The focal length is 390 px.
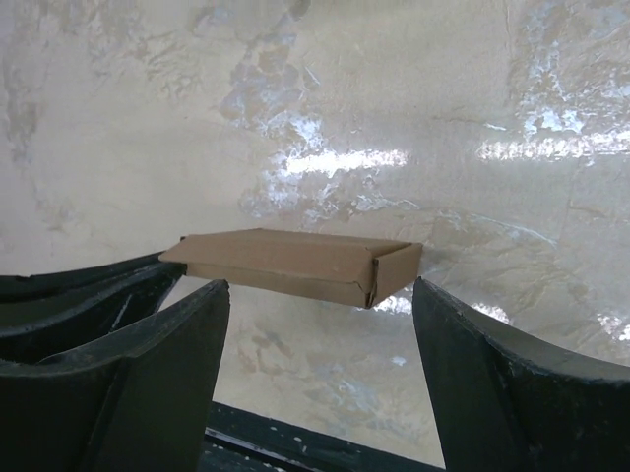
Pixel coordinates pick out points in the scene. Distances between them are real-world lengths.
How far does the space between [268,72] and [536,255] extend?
0.234 m

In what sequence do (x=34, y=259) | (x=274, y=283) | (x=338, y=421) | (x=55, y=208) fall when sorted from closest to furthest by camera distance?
(x=274, y=283)
(x=338, y=421)
(x=55, y=208)
(x=34, y=259)

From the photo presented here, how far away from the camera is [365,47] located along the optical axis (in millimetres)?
265

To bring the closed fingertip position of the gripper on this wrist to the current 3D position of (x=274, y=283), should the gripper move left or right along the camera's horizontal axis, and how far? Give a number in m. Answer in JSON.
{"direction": "left", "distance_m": 0.024}

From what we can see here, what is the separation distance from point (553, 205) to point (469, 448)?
0.571ft

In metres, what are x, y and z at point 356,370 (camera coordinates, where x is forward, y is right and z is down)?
(0.288, 0.025, 0.095)

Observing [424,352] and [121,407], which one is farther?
[424,352]

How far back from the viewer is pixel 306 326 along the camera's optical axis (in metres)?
0.306

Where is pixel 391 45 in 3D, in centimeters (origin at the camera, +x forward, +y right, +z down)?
(25.6, 4.6, -13.1)

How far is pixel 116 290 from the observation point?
0.209 meters

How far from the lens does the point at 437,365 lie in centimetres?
11.8

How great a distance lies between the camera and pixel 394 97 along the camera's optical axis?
258mm

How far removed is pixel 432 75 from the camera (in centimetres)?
24.5

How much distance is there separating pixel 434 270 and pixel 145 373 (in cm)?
20.7

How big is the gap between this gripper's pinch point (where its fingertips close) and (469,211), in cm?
13.6

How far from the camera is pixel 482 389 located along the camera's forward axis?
85 millimetres

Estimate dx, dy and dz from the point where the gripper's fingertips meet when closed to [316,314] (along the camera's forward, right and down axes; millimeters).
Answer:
(151, -4, 38)

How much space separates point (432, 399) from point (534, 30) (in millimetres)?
211

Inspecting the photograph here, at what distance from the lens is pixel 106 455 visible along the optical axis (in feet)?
0.226

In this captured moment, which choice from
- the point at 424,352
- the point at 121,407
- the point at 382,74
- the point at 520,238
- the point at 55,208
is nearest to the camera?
the point at 121,407

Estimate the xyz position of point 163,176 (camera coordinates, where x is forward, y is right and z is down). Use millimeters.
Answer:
(370, -152, -63)

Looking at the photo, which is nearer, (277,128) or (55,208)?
(277,128)

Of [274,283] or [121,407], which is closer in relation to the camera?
[121,407]

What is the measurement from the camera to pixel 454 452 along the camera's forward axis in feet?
0.340

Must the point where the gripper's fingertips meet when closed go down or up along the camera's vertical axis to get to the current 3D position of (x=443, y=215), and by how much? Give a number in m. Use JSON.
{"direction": "up", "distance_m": 0.035}

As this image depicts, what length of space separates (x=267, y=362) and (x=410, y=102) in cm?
23.2

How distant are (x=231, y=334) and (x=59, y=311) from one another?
0.173m
